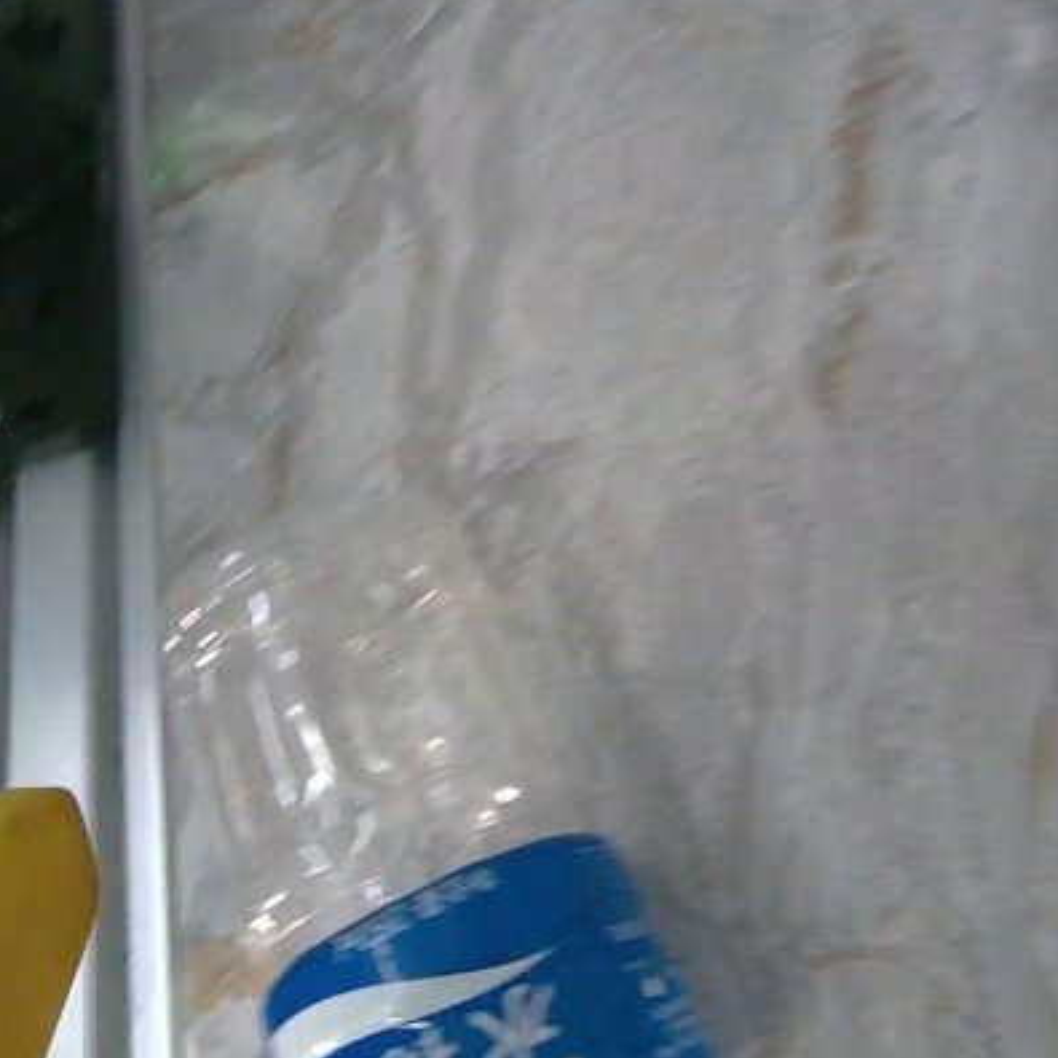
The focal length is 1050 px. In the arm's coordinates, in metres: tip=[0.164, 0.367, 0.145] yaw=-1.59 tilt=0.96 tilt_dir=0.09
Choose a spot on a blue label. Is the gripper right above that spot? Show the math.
Blue label: at (515, 970)
Spot straight below the gripper: (713, 929)
Gap right in the picture: about -0.025 m
Gap up in the picture: about -0.008 m
Picture right, in the arm's axes = (cos(yaw), sin(yaw)) = (cos(-1.59), sin(-1.59)) = (-0.019, -1.000)
Picture up, in the arm's axes = (-sin(yaw), cos(yaw)) = (1.000, -0.019)
Move = gap right * picture right + gap up * picture up = -0.025 * (-0.019, -1.000) + (-0.008) * (1.000, -0.019) = (-0.008, 0.025) m
Target = tip + move = (0.164, 0.367) + (-0.008, 0.025) = (0.156, 0.392) m
Distance to move = sqrt((-0.008)^2 + 0.025^2) = 0.026 m
Lined up (within 0.02 m)? 0.026 >= 0.02, so no
